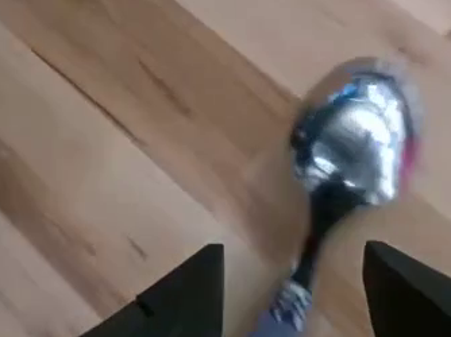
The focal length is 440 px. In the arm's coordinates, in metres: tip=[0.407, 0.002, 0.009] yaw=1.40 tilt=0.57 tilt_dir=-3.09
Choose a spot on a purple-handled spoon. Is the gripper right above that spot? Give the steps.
Purple-handled spoon: at (336, 200)
Where the gripper would land: (300, 262)
Gap right in the image ≈ 0.011 m
Gap up in the image ≈ 0.018 m
Image right, in the arm's axes = (cos(yaw), sin(yaw)) = (cos(1.40), sin(1.40)) = (0.170, 0.985)
Image up, in the arm's axes = (-sin(yaw), cos(yaw)) = (-0.985, 0.170)
Move = gap right · image right + gap up · image up = 0.011 · (0.170, 0.985) + 0.018 · (-0.985, 0.170) = (-0.016, 0.014) m
Target = tip + move = (0.407, 0.002) + (-0.016, 0.014) = (0.391, 0.016) m
Length of the move = √((-0.016)² + 0.014²) = 0.021 m
Lined up (within 0.02 m)? 0.021 ≥ 0.02, so no
